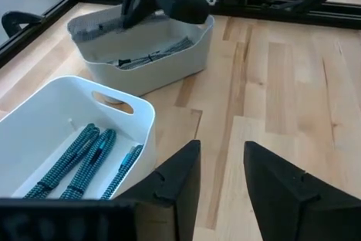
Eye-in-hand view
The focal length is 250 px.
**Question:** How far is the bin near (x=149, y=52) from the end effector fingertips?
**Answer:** Approximately 375 millimeters.

